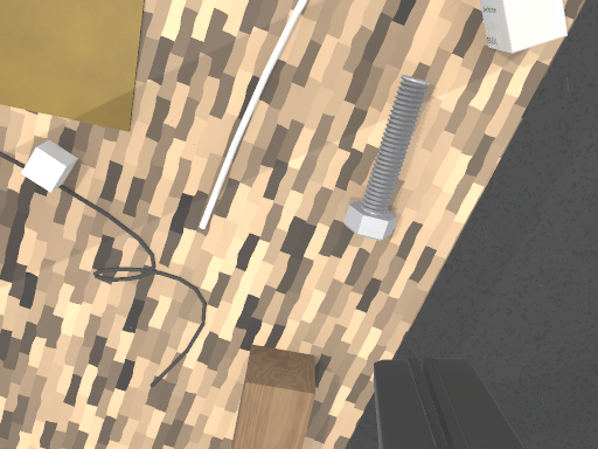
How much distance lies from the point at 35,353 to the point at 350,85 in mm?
331

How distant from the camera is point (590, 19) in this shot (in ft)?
3.858

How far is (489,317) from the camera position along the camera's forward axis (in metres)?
1.422

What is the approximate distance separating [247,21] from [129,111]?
10.2cm

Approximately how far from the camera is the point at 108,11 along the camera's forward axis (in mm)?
380

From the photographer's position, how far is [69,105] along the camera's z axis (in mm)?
402

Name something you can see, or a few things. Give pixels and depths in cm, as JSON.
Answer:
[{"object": "cube", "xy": [49, 165], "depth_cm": 39.6}, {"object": "tile", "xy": [71, 57], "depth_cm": 39.1}, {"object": "bolt", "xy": [388, 165], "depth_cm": 39.3}, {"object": "block", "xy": [275, 400], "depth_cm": 43.1}]

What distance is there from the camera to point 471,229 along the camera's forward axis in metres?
1.340

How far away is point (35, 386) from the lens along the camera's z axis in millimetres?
488

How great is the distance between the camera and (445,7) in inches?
14.97

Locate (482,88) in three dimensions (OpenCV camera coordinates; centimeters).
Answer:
(12.6, -9.3, 39.9)

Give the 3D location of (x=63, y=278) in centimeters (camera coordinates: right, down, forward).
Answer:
(-18.3, 4.2, 45.2)

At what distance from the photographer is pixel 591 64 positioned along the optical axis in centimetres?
120.8

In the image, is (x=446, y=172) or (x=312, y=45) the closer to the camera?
(x=312, y=45)

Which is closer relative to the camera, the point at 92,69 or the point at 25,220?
the point at 92,69

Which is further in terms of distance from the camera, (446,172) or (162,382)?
(162,382)

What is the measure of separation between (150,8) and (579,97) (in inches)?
43.44

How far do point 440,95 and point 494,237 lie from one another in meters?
1.018
